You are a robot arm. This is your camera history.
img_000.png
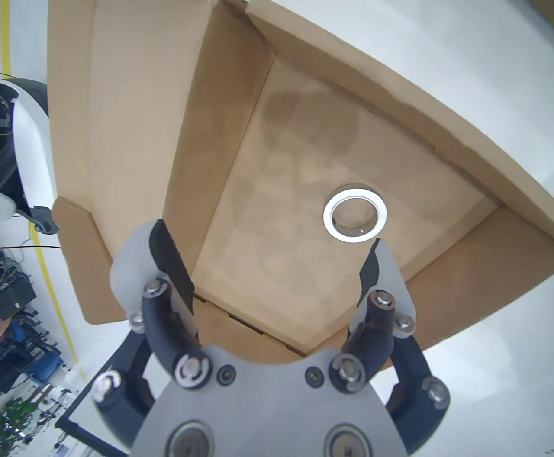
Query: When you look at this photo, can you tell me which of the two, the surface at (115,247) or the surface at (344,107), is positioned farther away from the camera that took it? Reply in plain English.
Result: The surface at (115,247) lies farther out.
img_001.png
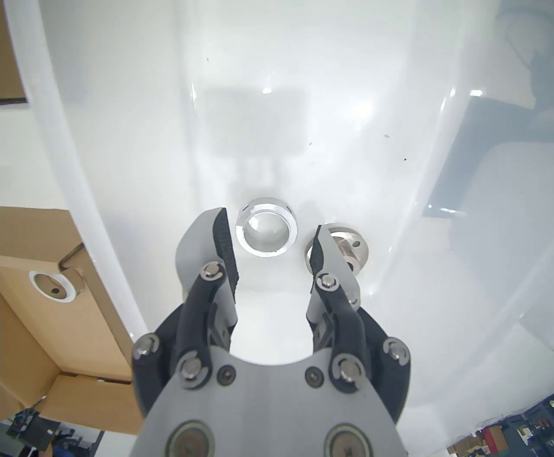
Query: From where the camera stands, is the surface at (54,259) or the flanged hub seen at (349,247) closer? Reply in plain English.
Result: Looks like the surface at (54,259).
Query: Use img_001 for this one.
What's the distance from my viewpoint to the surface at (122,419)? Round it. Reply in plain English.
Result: About 28 cm from the camera.
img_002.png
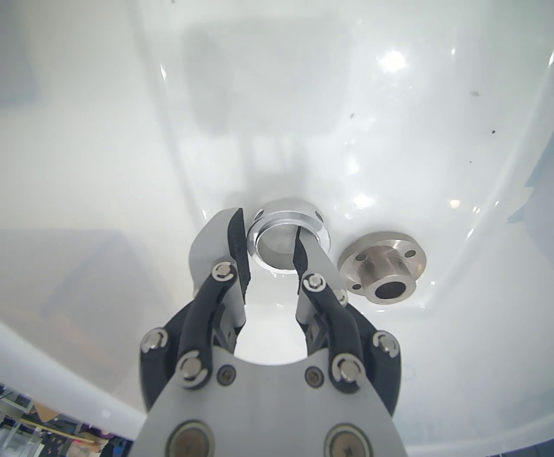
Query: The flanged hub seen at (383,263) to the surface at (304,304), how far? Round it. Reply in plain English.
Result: Close to 7 cm.
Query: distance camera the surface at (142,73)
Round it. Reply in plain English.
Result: It's 9 cm away.
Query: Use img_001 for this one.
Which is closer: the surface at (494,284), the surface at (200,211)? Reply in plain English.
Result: The nearer one is the surface at (200,211).
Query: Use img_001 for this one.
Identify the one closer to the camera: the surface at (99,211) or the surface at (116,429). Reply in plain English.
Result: Pretty sure it's the surface at (99,211).
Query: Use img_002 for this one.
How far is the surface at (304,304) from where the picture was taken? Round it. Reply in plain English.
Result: 9 cm or so.
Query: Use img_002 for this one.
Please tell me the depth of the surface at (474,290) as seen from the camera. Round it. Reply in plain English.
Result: That's 16 cm.
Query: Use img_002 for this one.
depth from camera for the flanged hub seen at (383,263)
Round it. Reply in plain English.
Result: The camera is 12 cm from the flanged hub seen at (383,263).
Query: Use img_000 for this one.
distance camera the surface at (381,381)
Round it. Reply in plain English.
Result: It's about 29 cm away.
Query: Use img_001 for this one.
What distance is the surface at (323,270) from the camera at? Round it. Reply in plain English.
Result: 10 cm, roughly.
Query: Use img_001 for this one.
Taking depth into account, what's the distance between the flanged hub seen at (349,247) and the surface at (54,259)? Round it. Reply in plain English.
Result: I'd say 21 cm.
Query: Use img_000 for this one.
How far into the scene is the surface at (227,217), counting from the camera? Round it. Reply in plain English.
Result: Roughly 22 cm.
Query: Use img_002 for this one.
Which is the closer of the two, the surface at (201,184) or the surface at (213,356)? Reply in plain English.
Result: The nearer one is the surface at (213,356).
